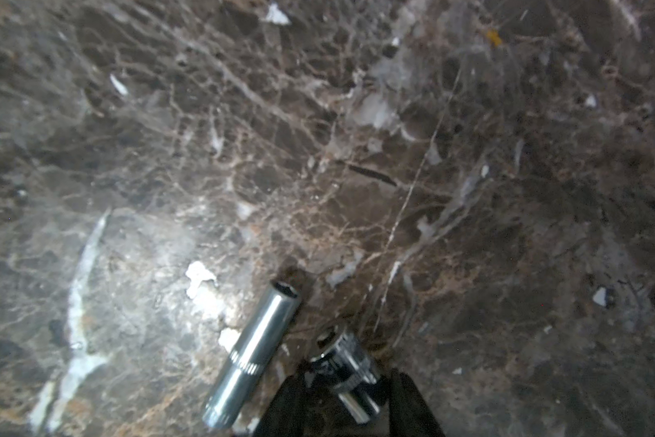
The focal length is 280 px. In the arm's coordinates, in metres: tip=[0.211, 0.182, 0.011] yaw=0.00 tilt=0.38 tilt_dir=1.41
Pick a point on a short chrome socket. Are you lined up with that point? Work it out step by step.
Short chrome socket: pixel (346, 358)
Where the gripper would land: (345, 383)
Error right in the image ≈ 0.000 m
Error up in the image ≈ 0.011 m
Image right, in the arm's axes = (cos(yaw), sin(yaw)) = (cos(0.00), sin(0.00)) = (1.000, 0.000)
Image up, in the arm's axes = (-sin(yaw), cos(yaw)) = (0.000, 1.000)
Move = error right × image right + error up × image up = 0.000 × (1.000, 0.000) + 0.011 × (0.000, 1.000) = (0.000, 0.011) m
Target = tip + move = (0.211, 0.182) + (0.000, 0.011) = (0.211, 0.193) m
Distance to move = √(0.000² + 0.011²) = 0.011 m
Lined up (within 0.02 m)? 0.011 < 0.02, so yes
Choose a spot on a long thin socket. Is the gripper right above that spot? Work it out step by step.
Long thin socket: pixel (253, 358)
Where the gripper would land: (345, 383)
Error right in the image ≈ -0.029 m
Error up in the image ≈ 0.012 m
Image right, in the arm's axes = (cos(yaw), sin(yaw)) = (cos(0.00), sin(0.00)) = (1.000, 0.000)
Image up, in the arm's axes = (-sin(yaw), cos(yaw)) = (0.000, 1.000)
Move = error right × image right + error up × image up = -0.029 × (1.000, 0.000) + 0.012 × (0.000, 1.000) = (-0.029, 0.012) m
Target = tip + move = (0.211, 0.182) + (-0.029, 0.012) = (0.182, 0.194) m
Distance to move = √((-0.029)² + 0.012²) = 0.031 m
Lined up (within 0.02 m)? 0.031 ≥ 0.02, so no
